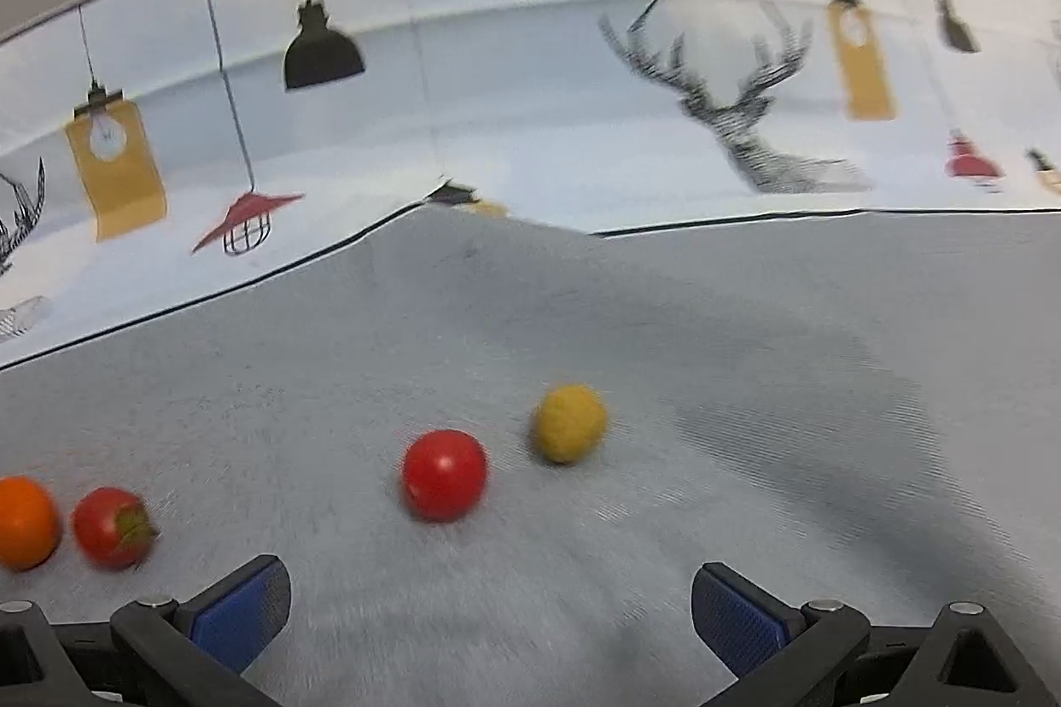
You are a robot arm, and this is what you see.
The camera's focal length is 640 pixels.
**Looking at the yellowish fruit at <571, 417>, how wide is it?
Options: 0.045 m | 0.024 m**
0.024 m

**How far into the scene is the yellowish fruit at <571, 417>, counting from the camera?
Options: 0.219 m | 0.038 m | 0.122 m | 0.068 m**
0.219 m

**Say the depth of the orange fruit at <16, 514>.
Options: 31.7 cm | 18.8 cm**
18.8 cm

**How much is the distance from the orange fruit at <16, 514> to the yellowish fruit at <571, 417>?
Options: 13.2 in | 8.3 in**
8.3 in

